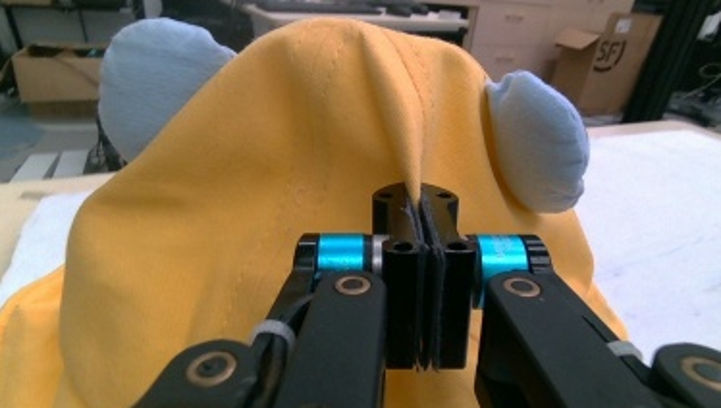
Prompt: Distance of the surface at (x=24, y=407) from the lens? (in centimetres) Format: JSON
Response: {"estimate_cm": 16.1}

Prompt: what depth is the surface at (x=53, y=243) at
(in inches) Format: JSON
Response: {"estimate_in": 10.7}

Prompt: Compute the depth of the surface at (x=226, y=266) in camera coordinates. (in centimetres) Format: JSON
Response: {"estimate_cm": 13.8}

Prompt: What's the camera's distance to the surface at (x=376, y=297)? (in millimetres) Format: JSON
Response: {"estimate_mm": 69}

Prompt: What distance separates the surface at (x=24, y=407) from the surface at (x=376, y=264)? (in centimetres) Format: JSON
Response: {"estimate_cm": 16.4}

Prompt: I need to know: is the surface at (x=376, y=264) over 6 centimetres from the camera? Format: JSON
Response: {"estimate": true}

